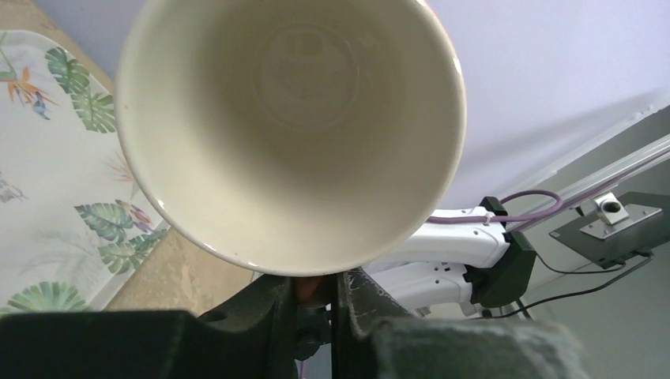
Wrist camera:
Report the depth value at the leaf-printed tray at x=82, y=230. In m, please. ~0.380 m
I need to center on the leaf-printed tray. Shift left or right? left
